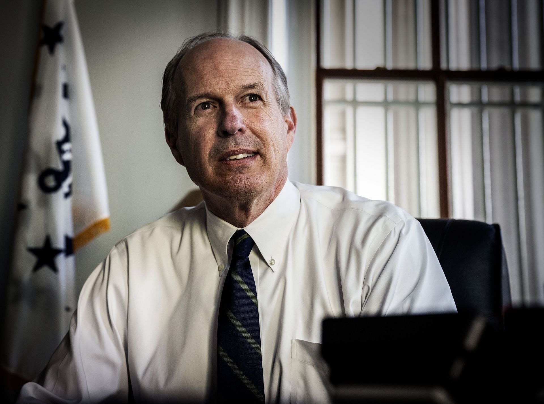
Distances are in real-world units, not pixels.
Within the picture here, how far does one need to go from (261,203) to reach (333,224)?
21 centimetres

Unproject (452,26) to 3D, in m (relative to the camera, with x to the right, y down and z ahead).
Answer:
(1.40, -1.36, 3.37)

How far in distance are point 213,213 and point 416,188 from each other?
96.8 inches

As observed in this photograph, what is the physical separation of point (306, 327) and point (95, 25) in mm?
2666

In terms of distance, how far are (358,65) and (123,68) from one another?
1709 millimetres

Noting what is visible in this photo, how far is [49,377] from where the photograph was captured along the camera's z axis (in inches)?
41.0

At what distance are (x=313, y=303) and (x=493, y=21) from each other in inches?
130

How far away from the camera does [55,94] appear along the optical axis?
7.87ft

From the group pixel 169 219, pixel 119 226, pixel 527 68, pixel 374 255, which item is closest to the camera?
pixel 374 255

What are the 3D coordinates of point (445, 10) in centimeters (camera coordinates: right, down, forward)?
(134, -148, 337)

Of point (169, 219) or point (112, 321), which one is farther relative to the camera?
point (169, 219)

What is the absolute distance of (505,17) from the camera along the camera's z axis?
3398mm

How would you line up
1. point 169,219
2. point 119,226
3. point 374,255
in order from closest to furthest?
point 374,255 < point 169,219 < point 119,226

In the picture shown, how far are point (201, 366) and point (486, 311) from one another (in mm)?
698

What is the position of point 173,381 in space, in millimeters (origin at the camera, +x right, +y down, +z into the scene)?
(-237, 435, 1050)

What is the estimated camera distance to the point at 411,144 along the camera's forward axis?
11.1ft

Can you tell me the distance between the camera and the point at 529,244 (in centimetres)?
342

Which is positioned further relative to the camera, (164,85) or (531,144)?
(531,144)

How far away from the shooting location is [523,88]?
11.3 feet

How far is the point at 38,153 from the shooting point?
234 centimetres

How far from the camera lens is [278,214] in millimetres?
1185

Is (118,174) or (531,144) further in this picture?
(531,144)

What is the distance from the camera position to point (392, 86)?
3385mm
